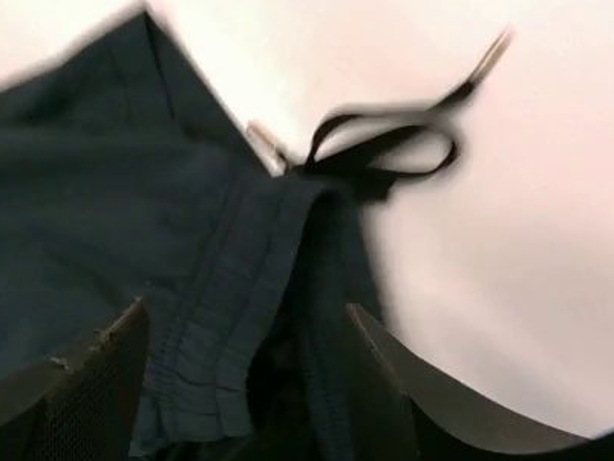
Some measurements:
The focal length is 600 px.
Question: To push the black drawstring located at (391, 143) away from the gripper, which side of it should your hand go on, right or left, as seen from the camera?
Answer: left

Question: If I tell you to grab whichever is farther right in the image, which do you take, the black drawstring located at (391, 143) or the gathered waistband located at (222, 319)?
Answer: the black drawstring

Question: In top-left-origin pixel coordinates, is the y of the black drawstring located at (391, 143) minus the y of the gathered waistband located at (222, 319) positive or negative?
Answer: negative

